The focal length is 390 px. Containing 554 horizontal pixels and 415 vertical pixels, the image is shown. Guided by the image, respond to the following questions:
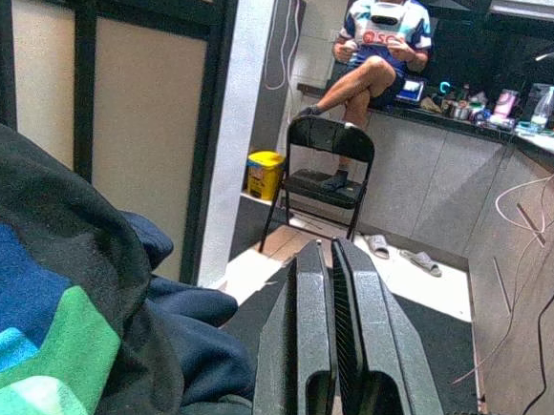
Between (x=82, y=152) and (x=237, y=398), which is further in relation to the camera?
(x=82, y=152)

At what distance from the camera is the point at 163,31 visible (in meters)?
0.871

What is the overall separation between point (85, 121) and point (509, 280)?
4.245ft

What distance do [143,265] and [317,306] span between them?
0.133m

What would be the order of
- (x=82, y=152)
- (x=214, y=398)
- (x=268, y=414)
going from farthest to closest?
(x=82, y=152) > (x=214, y=398) > (x=268, y=414)

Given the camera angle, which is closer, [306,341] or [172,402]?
[306,341]

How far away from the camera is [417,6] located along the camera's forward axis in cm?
173.7

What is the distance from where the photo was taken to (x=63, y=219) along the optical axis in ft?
0.574

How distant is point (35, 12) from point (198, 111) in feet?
1.351

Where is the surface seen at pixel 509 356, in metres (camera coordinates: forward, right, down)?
(1.041, 0.632, 0.405)

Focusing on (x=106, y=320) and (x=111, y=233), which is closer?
(x=106, y=320)

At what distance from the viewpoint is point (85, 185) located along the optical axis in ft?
0.617

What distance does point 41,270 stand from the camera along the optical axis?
0.152 meters

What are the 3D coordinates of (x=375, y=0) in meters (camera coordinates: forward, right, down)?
(1.766, 0.461, -0.964)

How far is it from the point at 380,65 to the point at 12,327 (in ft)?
5.501

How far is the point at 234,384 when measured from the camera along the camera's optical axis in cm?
22.4

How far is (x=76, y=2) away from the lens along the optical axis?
73.0 cm

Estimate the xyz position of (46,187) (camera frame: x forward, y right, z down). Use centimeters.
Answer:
(17.4, -10.2, -0.9)

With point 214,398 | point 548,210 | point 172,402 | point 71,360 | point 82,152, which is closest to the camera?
point 71,360

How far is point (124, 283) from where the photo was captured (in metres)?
0.180

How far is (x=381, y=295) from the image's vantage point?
8.3 centimetres

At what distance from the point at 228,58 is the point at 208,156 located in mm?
262

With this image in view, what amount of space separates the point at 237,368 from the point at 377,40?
1844 mm
